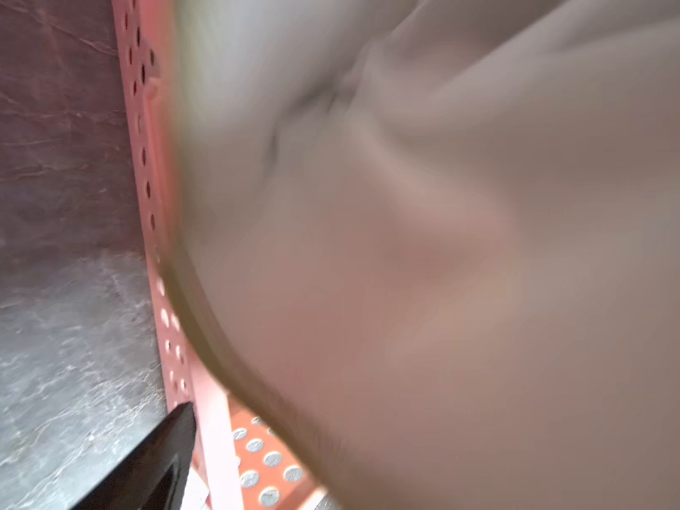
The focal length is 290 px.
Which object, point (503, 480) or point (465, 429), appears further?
point (465, 429)

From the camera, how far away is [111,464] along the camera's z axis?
132 millimetres

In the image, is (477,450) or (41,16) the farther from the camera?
(41,16)

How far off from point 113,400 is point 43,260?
7.1cm

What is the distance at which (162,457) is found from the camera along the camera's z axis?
71 millimetres

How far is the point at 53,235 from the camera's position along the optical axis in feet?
0.39

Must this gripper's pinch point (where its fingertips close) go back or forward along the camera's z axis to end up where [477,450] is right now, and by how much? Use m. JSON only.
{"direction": "back", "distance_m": 0.020}

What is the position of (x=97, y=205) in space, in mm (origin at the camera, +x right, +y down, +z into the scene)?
(-121, -23, 132)

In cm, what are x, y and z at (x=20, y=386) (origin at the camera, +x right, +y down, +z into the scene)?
(-13.5, 5.2, 10.8)

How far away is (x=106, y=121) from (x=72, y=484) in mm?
164

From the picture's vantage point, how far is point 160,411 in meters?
0.15

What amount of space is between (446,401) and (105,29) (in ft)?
0.79

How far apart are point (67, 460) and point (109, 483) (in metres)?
0.10

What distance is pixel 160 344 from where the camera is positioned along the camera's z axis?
0.14 meters

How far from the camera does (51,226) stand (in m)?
0.12

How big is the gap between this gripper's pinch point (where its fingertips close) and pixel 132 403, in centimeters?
11.2

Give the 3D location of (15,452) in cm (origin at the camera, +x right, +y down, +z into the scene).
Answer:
(-13.5, 7.7, 10.7)

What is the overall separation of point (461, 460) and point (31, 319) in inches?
6.72

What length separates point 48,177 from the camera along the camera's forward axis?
11.8 centimetres

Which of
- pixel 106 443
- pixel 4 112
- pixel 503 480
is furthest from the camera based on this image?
pixel 106 443

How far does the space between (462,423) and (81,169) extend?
204 mm

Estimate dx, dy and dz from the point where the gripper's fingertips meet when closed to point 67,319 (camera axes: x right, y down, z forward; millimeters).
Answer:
(-117, -22, 26)

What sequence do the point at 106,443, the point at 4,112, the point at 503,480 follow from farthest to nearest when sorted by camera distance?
the point at 106,443, the point at 4,112, the point at 503,480

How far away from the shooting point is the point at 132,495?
0.06 metres

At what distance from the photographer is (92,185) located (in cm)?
13.1

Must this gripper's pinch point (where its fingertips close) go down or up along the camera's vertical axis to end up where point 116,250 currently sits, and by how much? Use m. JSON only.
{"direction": "up", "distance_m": 0.052}
